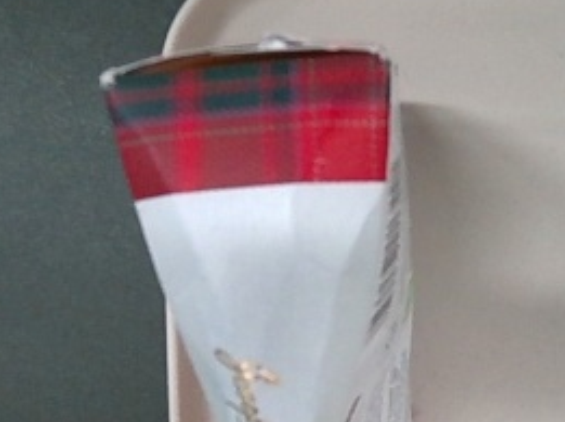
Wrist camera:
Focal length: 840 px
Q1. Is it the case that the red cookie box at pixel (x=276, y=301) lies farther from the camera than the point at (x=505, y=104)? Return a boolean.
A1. False

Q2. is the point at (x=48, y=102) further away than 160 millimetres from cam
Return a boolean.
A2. True

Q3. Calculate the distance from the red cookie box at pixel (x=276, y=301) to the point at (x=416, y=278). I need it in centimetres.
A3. Roughly 12 centimetres.

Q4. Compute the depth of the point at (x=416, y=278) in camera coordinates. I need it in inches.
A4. Roughly 9 inches.

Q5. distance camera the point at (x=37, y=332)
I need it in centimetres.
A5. Roughly 26 centimetres.

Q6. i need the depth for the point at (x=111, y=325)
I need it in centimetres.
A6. Roughly 25 centimetres.

